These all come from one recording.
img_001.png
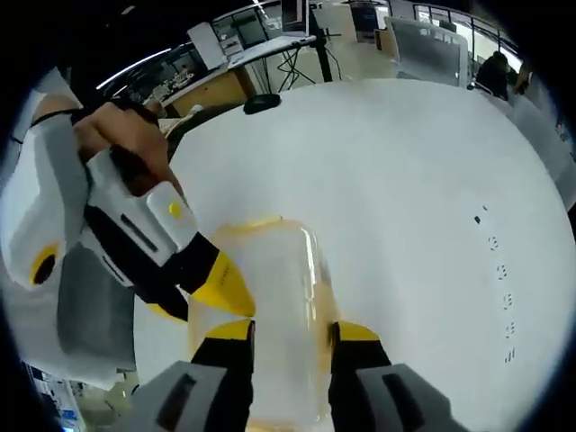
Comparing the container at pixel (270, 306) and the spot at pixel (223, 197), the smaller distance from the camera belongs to the container at pixel (270, 306).
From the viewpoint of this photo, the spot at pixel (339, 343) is 8.1 cm away.
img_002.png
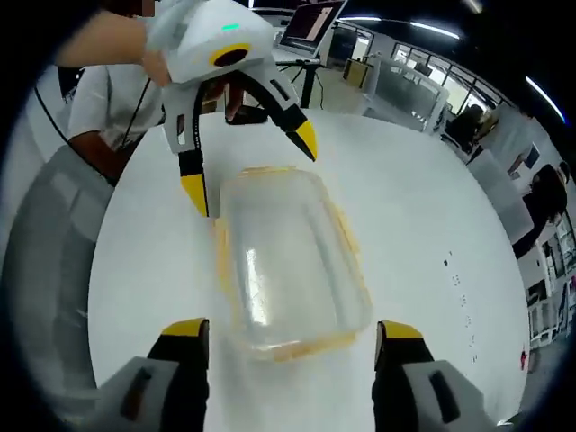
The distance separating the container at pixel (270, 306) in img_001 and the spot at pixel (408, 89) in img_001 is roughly 57.4 cm.
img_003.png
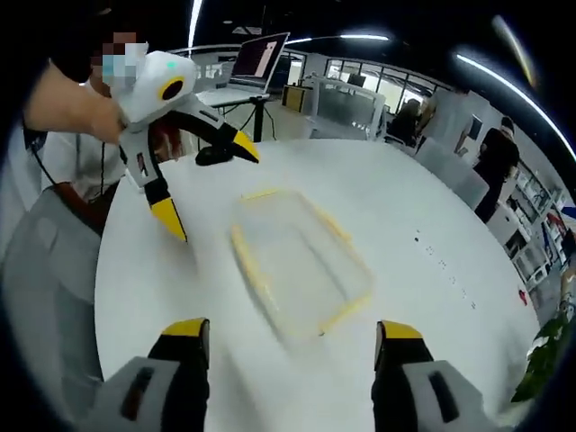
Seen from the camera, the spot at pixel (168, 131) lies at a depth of 17.6 cm.
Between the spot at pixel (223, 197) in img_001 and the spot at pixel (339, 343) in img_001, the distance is 27.2 cm.
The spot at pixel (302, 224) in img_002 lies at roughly 24.9 cm from the camera.
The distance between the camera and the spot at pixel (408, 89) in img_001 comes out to 32.0 cm.
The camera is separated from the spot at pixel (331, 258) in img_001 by 20.1 cm.
